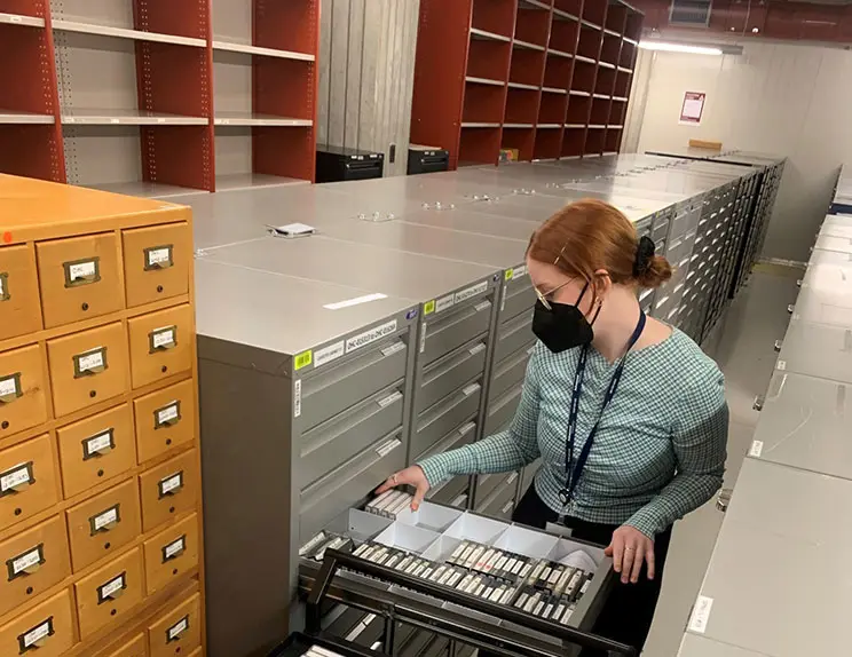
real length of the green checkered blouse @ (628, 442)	63 centimeters
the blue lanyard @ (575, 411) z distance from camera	237 centimeters
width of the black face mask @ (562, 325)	14 centimeters
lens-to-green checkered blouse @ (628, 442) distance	234 centimeters
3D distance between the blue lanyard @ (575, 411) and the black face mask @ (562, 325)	21 centimeters
